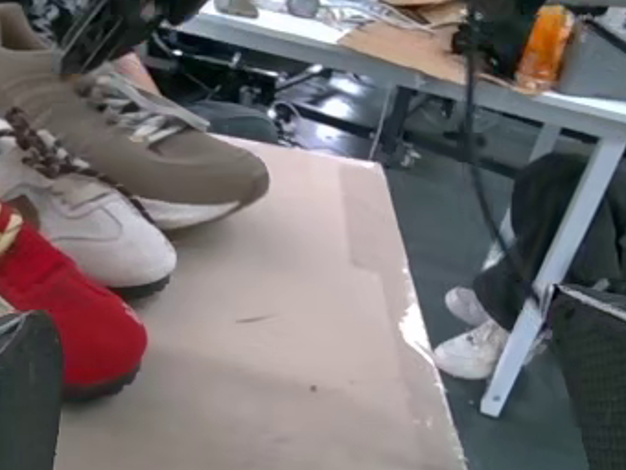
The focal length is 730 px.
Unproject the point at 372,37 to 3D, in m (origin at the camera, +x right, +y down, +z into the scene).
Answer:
(0.112, -0.381, 1.446)

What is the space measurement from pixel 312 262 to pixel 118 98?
0.566 feet

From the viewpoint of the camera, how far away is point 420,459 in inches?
13.66

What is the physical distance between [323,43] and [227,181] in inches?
38.94

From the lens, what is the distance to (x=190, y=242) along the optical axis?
0.489m

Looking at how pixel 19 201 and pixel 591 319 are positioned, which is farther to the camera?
pixel 19 201

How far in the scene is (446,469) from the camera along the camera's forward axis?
1.136 ft

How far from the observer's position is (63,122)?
18.00 inches

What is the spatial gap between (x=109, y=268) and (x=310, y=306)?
0.423 feet

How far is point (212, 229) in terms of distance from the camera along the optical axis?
51.3 centimetres

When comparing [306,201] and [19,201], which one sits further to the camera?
[306,201]

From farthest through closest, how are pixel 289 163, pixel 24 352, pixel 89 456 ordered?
pixel 289 163 > pixel 89 456 > pixel 24 352

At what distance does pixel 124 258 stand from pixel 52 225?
0.044 meters

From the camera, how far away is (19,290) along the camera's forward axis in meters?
0.325

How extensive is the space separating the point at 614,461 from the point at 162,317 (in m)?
0.340

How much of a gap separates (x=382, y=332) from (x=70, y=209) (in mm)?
197

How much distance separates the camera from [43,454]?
0.083 m

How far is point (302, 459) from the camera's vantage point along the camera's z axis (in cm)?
32.8

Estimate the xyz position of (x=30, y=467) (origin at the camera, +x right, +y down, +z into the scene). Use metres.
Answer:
(-0.032, 0.026, 0.078)

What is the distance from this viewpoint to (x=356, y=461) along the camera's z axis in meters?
0.335

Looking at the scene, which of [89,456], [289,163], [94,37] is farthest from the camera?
[289,163]

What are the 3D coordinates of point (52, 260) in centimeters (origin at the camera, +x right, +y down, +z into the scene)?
(-12.7, 1.2, 34.1)
